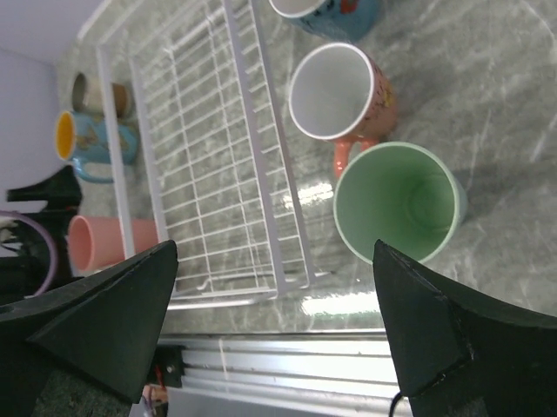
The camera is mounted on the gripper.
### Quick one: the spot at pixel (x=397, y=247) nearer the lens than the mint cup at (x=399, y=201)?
Yes

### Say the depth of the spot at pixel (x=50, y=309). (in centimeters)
About 7.5 centimeters

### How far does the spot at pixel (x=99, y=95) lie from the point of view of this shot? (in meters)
About 0.608 meters

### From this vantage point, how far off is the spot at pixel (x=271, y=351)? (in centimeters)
About 46.4 centimeters

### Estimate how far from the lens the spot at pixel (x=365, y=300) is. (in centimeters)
About 38.2 centimeters

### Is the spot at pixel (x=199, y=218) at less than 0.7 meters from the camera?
Yes

